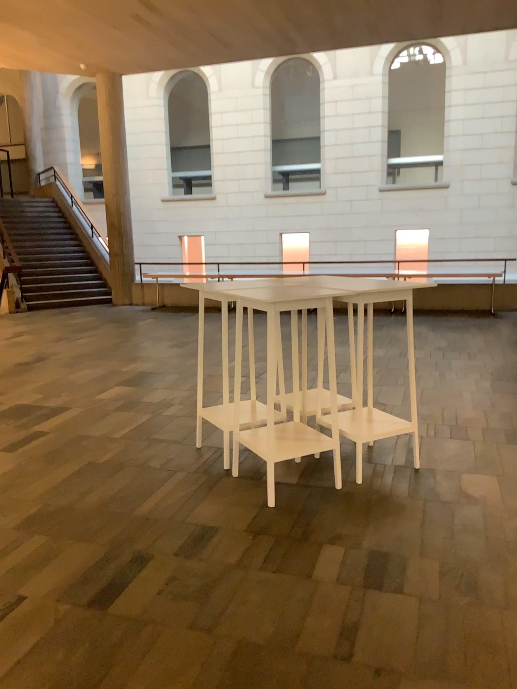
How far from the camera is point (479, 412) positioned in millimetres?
4566

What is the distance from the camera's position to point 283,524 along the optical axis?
3008 millimetres

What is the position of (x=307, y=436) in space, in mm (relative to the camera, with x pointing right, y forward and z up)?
(300, 3457, -599)

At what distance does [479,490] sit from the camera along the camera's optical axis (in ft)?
10.8

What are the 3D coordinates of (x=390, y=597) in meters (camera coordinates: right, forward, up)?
(0.55, 2.37, -1.08)

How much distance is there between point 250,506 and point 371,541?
28.8 inches

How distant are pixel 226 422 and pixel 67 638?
1665mm

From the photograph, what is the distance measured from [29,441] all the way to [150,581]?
83.0 inches

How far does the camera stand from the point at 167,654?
6.82 feet

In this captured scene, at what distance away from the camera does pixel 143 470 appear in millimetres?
3688

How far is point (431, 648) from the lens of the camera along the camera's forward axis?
6.83ft

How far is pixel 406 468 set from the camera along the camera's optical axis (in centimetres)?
363

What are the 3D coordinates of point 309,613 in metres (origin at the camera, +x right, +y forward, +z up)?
(0.21, 2.28, -1.10)

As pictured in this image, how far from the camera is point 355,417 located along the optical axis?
3.65 m

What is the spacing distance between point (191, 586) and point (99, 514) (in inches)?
34.8

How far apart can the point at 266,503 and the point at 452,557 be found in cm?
101

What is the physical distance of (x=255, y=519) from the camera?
3076 millimetres
